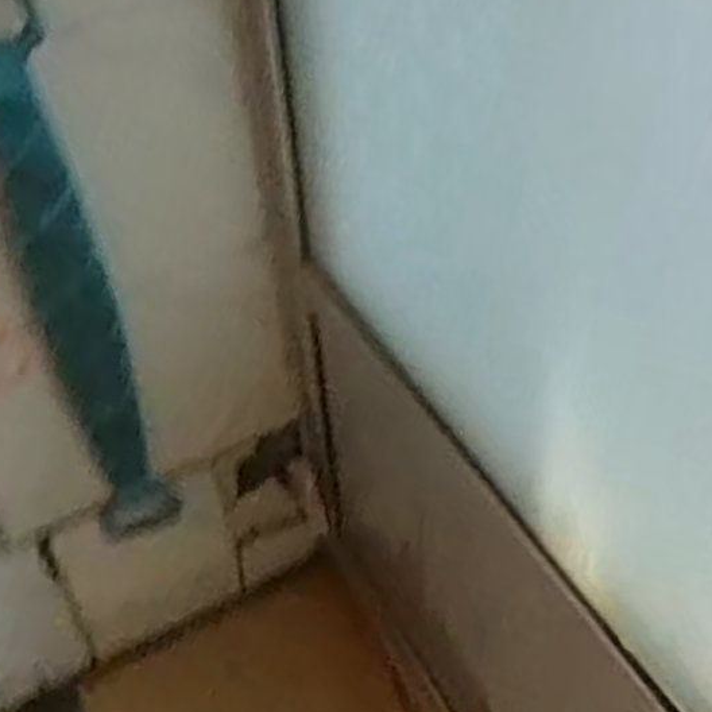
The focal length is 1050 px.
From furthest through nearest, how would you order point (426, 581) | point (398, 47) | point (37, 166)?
point (426, 581) > point (37, 166) > point (398, 47)

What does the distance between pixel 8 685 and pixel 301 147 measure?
85.8 cm

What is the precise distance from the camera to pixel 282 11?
972mm

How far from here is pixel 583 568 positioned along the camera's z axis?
31.72 inches

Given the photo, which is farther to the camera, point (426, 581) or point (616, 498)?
point (426, 581)

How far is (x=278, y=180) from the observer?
1115mm

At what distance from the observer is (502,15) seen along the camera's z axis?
0.659 metres

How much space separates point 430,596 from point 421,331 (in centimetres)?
51.6

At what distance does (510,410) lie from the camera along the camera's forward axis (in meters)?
0.813

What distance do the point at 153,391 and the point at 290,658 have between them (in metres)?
0.439

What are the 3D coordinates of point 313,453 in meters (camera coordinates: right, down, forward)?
(-0.058, 0.135, 1.439)

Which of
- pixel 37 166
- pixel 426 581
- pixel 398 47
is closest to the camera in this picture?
pixel 398 47

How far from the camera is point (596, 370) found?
749mm

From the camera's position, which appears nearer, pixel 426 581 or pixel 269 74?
pixel 269 74

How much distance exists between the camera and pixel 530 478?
2.715ft

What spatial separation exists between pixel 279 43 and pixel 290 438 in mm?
589

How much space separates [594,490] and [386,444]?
491 millimetres

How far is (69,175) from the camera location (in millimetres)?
1038

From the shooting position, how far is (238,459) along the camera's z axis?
1405 mm

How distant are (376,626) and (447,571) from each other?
21.5 cm

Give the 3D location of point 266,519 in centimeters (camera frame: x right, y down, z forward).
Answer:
(-12.6, 23.1, 146.9)

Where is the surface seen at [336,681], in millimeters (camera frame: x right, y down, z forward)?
(-27, 452, 1440)

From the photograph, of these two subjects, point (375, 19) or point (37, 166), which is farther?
point (37, 166)
